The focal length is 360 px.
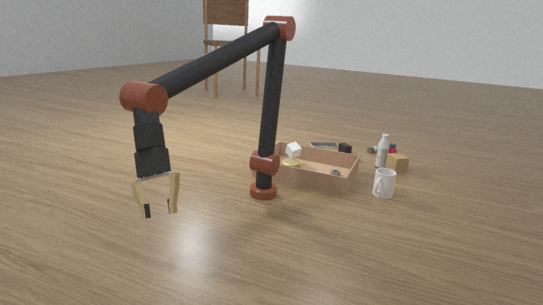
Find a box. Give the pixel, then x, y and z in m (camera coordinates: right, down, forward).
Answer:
[397, 163], at (0.570, 0.048, 1.633)

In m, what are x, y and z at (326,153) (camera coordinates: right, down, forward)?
(0.261, 0.004, 1.696)

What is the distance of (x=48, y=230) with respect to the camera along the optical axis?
1068mm

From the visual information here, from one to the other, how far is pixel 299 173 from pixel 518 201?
34.78 inches

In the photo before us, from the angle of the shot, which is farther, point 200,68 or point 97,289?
point 200,68

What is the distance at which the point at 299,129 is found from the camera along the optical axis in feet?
7.492

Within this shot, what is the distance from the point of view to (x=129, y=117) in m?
2.334

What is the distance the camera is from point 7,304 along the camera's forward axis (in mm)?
790

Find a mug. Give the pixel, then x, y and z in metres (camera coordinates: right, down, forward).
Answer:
[384, 183], at (0.433, 0.117, 1.380)

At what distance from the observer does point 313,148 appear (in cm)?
171.7

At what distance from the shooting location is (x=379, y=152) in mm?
1716

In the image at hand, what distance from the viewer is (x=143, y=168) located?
87.4cm

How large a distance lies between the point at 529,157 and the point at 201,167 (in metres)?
1.797

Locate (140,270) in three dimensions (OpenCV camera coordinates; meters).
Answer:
(-0.333, 0.302, 0.919)

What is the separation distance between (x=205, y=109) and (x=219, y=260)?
184.9 cm

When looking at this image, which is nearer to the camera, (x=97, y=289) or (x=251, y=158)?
(x=97, y=289)

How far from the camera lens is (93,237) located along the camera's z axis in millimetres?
1046

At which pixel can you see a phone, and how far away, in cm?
[323, 144], 198.4 cm

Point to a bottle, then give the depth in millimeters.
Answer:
(382, 151), 1704 millimeters

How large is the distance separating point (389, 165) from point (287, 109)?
1277mm

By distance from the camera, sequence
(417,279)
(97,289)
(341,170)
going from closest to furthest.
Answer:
1. (97,289)
2. (417,279)
3. (341,170)
